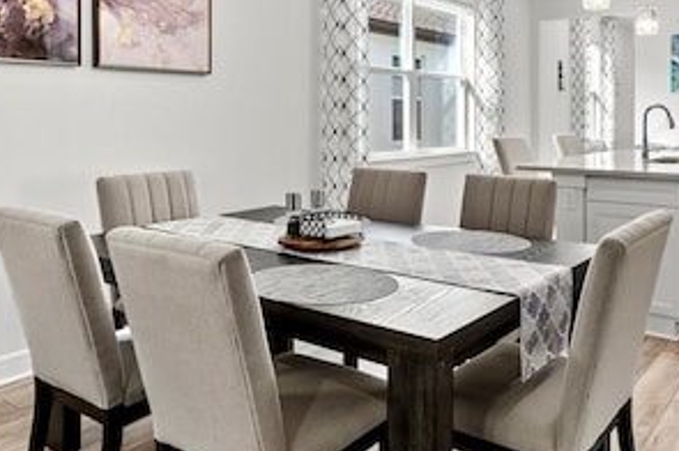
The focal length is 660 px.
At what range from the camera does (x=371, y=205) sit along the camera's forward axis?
3.01m

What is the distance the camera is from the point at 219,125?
13.1 feet

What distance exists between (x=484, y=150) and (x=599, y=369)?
4689 mm

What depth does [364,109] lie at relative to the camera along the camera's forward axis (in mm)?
4593

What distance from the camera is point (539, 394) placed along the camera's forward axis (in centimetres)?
170

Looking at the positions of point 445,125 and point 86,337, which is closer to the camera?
point 86,337

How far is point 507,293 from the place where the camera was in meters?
1.67

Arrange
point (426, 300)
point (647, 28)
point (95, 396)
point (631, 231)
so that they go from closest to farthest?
point (631, 231) → point (426, 300) → point (95, 396) → point (647, 28)

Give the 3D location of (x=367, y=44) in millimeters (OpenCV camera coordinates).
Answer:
(204, -1292, 4634)

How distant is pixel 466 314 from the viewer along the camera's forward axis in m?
1.56

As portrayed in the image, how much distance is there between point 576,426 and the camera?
1.52 metres

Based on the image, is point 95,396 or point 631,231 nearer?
point 631,231

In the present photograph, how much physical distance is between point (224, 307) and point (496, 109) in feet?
16.4

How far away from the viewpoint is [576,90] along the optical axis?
649 centimetres

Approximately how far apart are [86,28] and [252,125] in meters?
1.08

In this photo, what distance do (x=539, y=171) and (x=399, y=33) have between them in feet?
7.22

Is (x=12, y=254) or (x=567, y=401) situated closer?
(x=567, y=401)

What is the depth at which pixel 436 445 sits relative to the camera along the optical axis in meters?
1.49

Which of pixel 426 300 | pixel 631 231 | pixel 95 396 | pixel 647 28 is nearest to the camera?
pixel 631 231

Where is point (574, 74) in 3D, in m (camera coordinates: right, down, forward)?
(2.48, -1.58, 6.51)

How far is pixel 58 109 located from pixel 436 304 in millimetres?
2384

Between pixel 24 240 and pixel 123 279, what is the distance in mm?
456

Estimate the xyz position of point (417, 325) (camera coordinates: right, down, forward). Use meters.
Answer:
(0.18, 0.22, 1.51)
